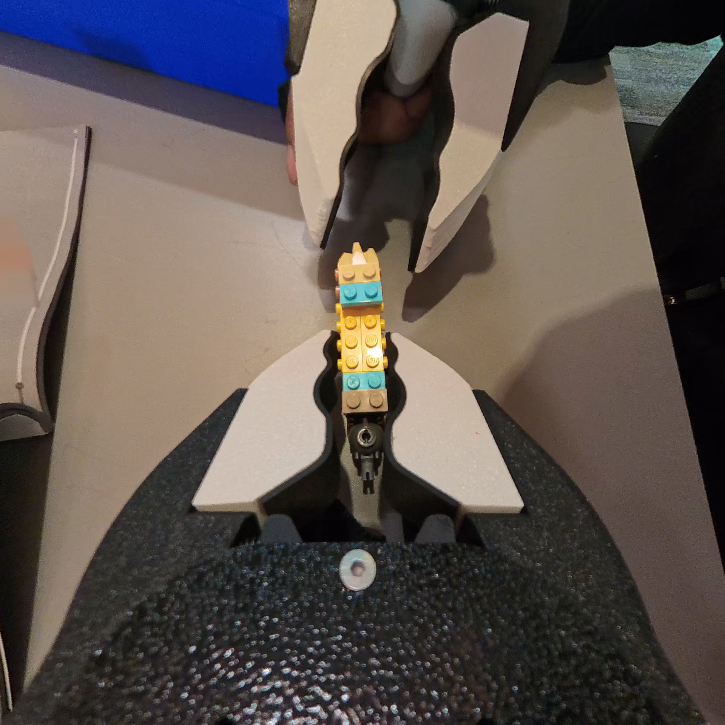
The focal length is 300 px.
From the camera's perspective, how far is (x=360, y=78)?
0.355ft

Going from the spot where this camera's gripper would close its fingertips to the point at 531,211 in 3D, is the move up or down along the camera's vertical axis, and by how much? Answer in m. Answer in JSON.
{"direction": "up", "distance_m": 0.086}

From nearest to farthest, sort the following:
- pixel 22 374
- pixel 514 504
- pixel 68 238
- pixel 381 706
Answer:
pixel 381 706 < pixel 514 504 < pixel 22 374 < pixel 68 238

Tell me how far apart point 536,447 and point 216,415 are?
0.084m

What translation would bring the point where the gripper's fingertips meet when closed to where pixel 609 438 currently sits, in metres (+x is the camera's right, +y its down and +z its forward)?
(0.126, 0.050, 0.011)

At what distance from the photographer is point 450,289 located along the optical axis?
6.91 inches

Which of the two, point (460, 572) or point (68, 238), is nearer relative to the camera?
point (460, 572)

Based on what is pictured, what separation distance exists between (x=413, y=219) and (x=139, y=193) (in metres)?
0.166

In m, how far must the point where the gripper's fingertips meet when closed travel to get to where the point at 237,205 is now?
0.121

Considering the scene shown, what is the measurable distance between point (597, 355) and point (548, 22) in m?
0.146

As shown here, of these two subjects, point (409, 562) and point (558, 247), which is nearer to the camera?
point (409, 562)

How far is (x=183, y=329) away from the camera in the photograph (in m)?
0.160

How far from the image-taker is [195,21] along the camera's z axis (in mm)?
174

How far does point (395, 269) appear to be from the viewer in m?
0.178

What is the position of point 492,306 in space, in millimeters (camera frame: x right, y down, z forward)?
(74, -32, 174)

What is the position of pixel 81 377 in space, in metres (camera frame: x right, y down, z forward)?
(-0.138, 0.007, 0.149)

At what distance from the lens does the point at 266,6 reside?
158 mm

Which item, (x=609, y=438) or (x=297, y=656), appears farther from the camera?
(x=609, y=438)

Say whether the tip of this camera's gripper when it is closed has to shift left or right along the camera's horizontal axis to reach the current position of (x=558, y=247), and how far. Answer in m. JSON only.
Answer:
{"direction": "right", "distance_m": 0.122}

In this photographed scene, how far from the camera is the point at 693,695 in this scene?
0.404 ft

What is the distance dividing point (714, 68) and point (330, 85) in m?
0.279

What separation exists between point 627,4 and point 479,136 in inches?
9.08

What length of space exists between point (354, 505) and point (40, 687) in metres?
0.108

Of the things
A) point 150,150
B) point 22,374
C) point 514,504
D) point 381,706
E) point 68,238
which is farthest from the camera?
point 150,150

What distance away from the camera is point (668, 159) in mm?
219

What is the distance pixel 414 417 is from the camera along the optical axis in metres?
0.083

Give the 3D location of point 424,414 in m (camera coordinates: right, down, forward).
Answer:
(0.017, 0.014, 0.084)
